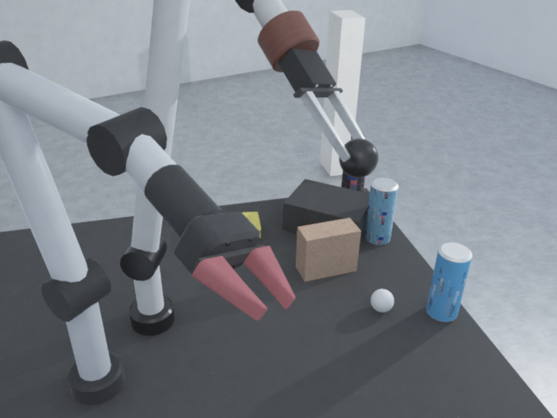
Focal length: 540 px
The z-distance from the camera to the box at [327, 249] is 99 centimetres.
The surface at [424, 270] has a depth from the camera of 105 centimetres.
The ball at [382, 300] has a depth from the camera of 92 centimetres.
